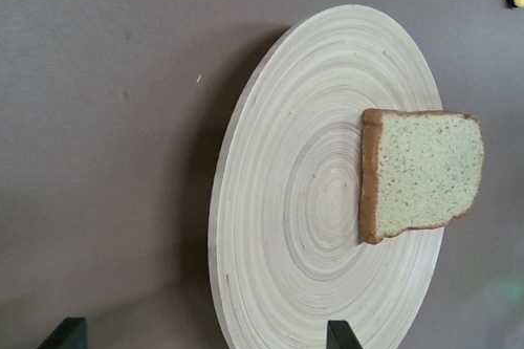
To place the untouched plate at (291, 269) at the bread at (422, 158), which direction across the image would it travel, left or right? right
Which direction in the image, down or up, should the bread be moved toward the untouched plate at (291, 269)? down
